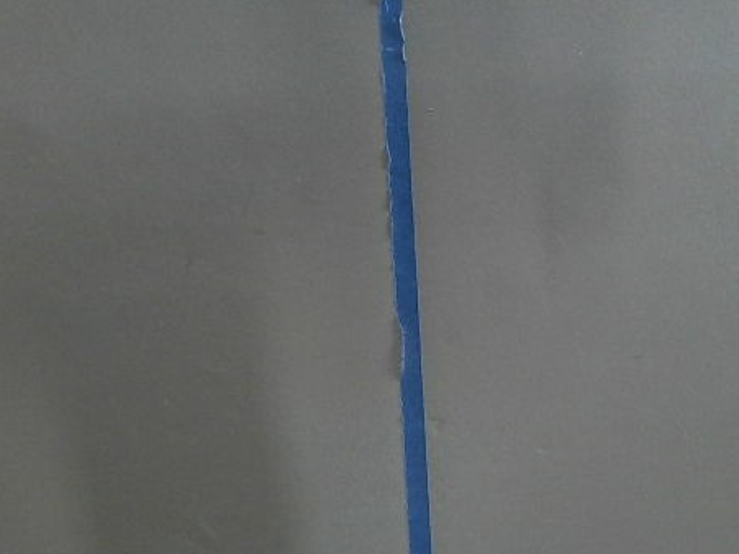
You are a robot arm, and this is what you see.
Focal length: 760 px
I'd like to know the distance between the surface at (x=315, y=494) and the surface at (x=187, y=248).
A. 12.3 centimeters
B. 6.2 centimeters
A
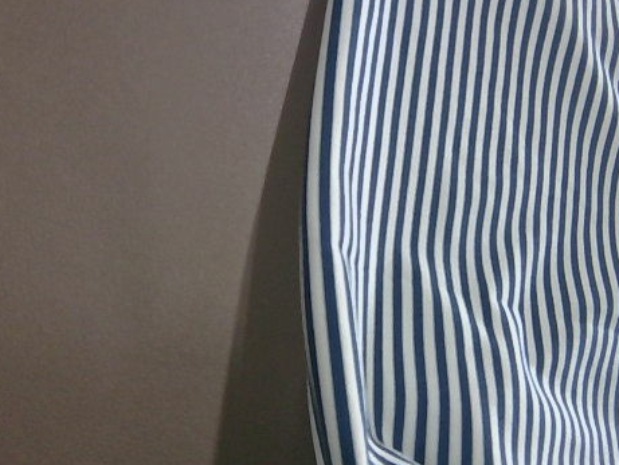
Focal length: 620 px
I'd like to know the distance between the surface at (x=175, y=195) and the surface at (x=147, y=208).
0.8 centimeters
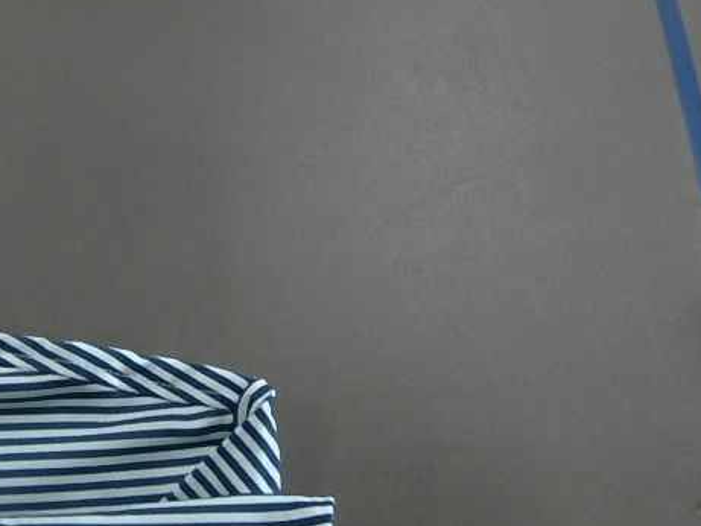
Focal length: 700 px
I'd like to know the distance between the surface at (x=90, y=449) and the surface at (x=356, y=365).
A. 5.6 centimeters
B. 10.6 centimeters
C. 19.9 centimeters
B
